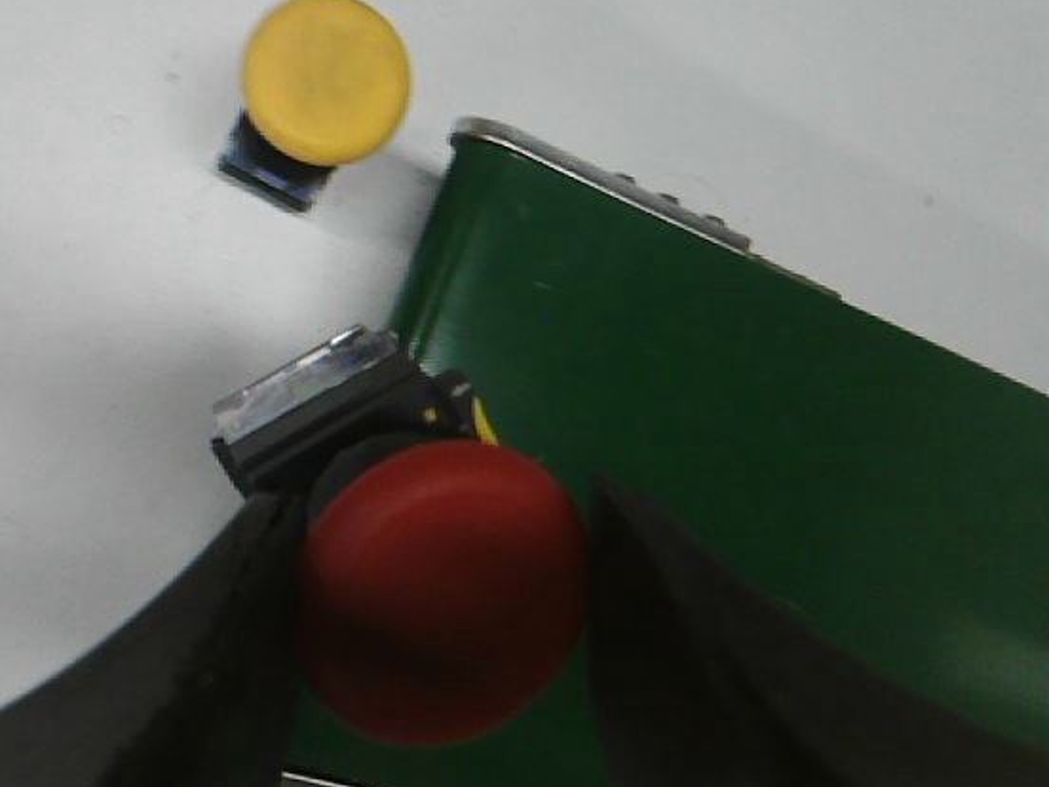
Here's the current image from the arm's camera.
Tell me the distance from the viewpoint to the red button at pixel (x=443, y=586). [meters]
0.11 m.
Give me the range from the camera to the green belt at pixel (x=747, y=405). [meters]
0.24 m.
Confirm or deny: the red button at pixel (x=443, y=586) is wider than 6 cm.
Nope.
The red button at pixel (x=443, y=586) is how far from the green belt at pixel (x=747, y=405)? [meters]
0.16 m.
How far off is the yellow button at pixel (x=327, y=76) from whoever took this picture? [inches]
8 in.
